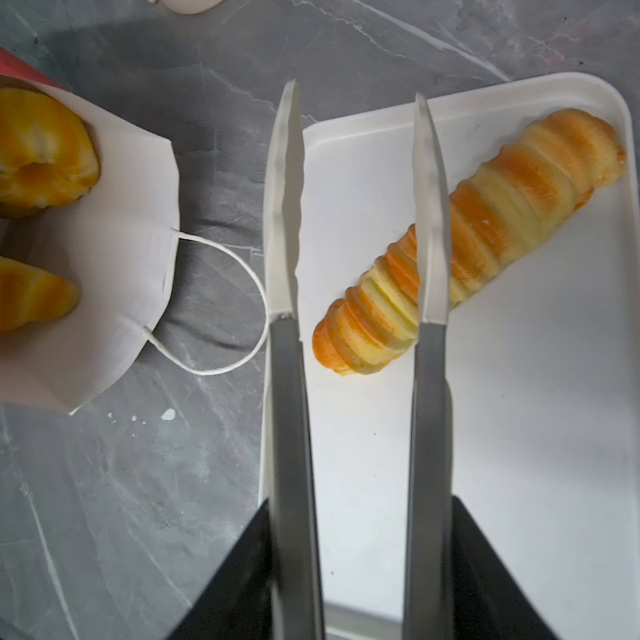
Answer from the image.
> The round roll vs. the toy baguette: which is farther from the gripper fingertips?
The round roll.
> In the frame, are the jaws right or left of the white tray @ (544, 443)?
Left.
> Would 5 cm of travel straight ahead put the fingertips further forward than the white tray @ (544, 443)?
No.
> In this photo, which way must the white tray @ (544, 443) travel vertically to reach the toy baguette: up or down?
Up.
